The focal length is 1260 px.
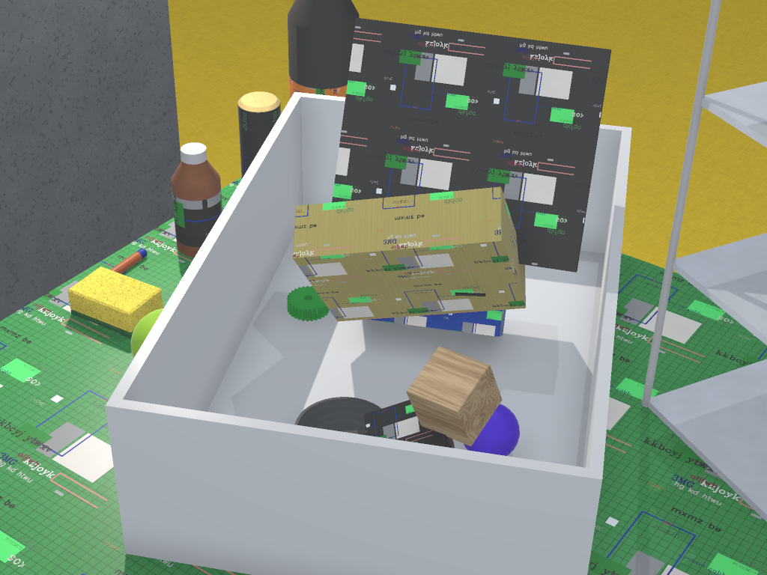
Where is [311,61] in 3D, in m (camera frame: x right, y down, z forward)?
(-0.087, -0.275, 1.528)

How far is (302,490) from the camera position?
1.026 meters

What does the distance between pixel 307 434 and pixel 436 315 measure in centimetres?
37.2

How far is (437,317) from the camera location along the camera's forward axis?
52.55 inches

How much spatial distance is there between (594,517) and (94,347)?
2.041 feet

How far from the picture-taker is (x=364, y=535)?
104.0 centimetres

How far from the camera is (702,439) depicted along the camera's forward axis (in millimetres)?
1242

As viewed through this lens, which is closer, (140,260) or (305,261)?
(305,261)

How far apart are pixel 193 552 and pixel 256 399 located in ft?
0.750

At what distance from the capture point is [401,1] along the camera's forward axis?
4.373m

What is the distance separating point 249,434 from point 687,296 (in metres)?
0.659

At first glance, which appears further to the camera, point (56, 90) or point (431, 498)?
point (56, 90)

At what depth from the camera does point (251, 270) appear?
1.371 metres

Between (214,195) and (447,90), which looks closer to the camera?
(447,90)

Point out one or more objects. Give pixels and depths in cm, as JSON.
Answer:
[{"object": "box", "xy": [411, 254], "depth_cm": 119.2}]

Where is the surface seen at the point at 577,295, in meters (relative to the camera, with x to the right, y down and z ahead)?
(0.225, 0.009, 1.454)

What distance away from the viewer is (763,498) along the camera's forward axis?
117.5 centimetres

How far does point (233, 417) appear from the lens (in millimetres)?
1008
